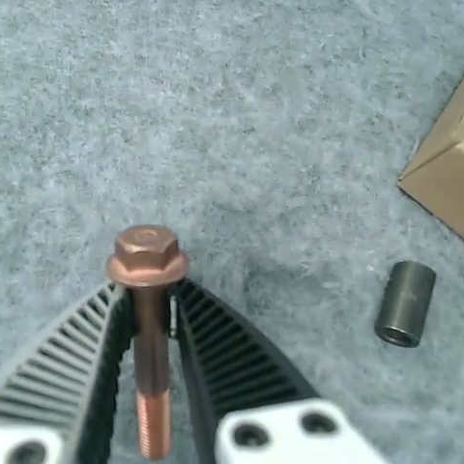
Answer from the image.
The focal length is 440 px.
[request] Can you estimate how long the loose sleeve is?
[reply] about 3.9 cm
